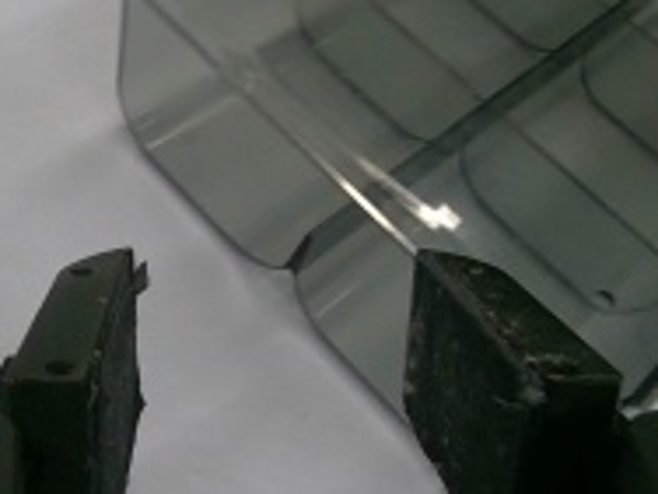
The depth of the spot at pixel x=593, y=61 is 247 millimetres.
The range from the camera to the spot at pixel x=103, y=127 is 183 millimetres.
The spot at pixel x=54, y=261 appears at a camera distance of 161 millimetres.
In the depth comparison of the spot at pixel x=393, y=443 and the spot at pixel x=484, y=327, the closer one is the spot at pixel x=484, y=327.
